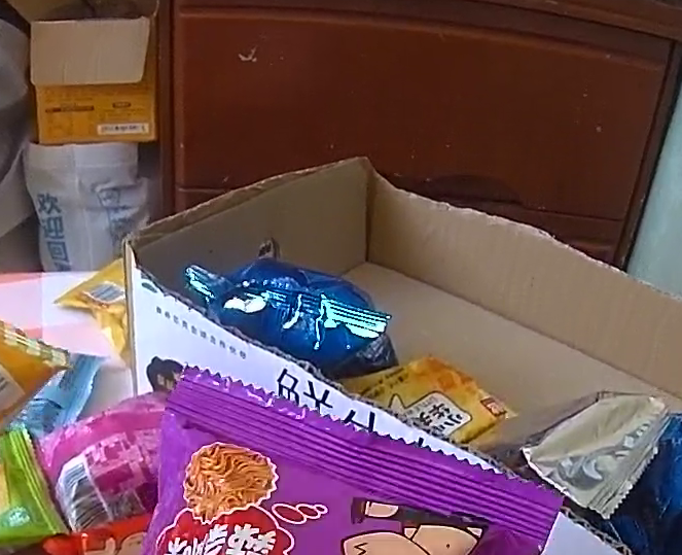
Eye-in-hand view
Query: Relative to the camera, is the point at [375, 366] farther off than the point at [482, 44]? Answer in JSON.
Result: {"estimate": false}
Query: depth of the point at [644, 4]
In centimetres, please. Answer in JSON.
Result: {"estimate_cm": 58.1}
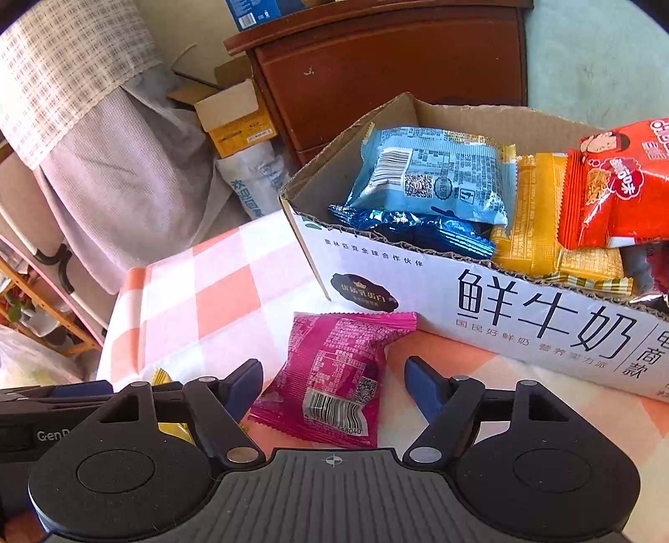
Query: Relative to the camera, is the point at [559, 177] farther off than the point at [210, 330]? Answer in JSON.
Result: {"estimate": false}
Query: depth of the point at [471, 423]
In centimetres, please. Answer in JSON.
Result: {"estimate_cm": 7.1}
